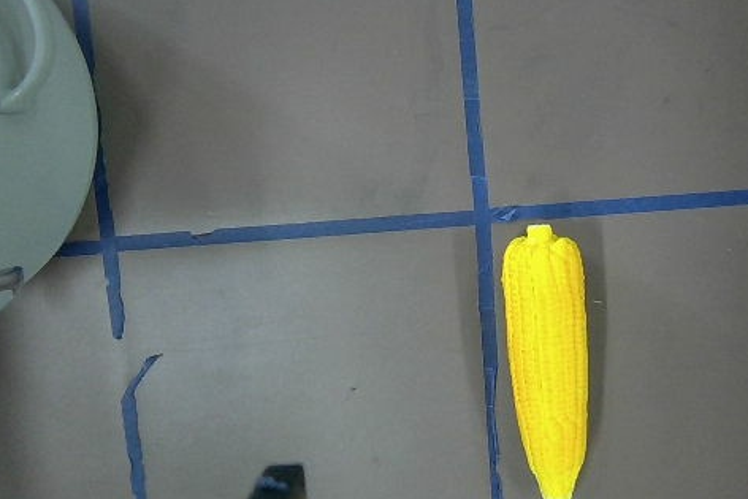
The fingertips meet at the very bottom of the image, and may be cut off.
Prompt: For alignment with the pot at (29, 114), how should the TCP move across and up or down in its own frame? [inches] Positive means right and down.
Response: [-9.4, -3.3]

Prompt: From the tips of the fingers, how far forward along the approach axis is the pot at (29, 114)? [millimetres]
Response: 222

